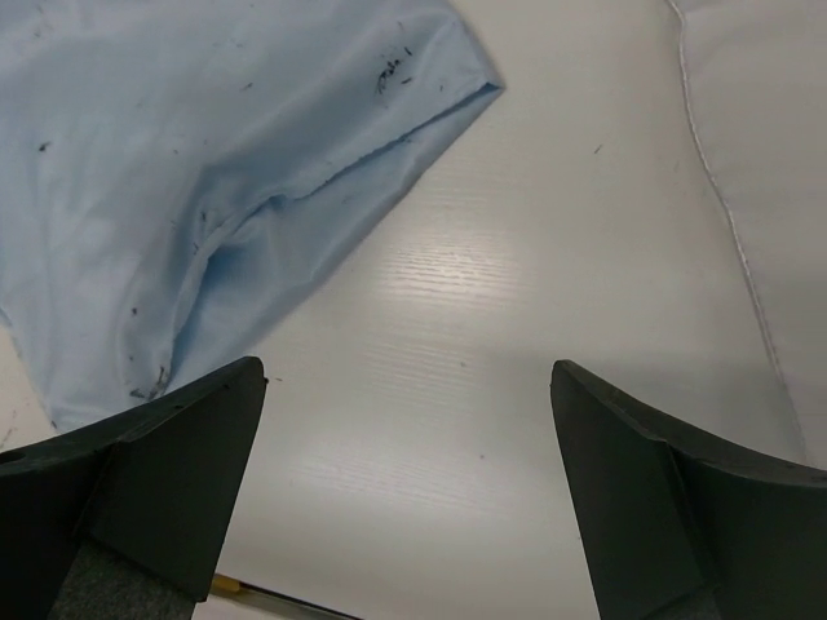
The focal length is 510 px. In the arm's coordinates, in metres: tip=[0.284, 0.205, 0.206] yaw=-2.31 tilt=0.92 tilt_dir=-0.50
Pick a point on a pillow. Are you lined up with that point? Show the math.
Pillow: at (753, 54)
Where the gripper would land if it went straight down: (508, 340)
Gap right in the image ≈ 0.141 m
Gap up in the image ≈ 0.164 m
Image right, in the arm's axes = (cos(yaw), sin(yaw)) = (cos(-2.31), sin(-2.31)) = (-0.674, -0.739)
Image up, in the arm's axes = (-sin(yaw), cos(yaw)) = (0.739, -0.674)
Move = gap right × image right + gap up × image up = 0.141 × (-0.674, -0.739) + 0.164 × (0.739, -0.674) = (0.026, -0.215) m
New position = tip + move = (0.284, 0.205) + (0.026, -0.215) = (0.310, -0.010) m
Distance to move = √(0.026² + (-0.215)²) = 0.217 m
Lined up (within 0.02 m)? 0.217 ≥ 0.02, so no
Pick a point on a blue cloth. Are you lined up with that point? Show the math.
Blue cloth: at (202, 151)
Where the gripper would land if it went straight down: (508, 340)
Gap right in the image ≈ -0.213 m
Gap up in the image ≈ 0.134 m
Image right, in the arm's axes = (cos(yaw), sin(yaw)) = (cos(-2.31), sin(-2.31)) = (-0.674, -0.739)
Image up, in the arm's axes = (-sin(yaw), cos(yaw)) = (0.739, -0.674)
Move = gap right × image right + gap up × image up = -0.213 × (-0.674, -0.739) + 0.134 × (0.739, -0.674) = (0.243, 0.067) m
New position = tip + move = (0.284, 0.205) + (0.243, 0.067) = (0.527, 0.272) m
Distance to move = √(0.243² + 0.067²) = 0.252 m
Lined up (within 0.02 m)? 0.252 ≥ 0.02, so no
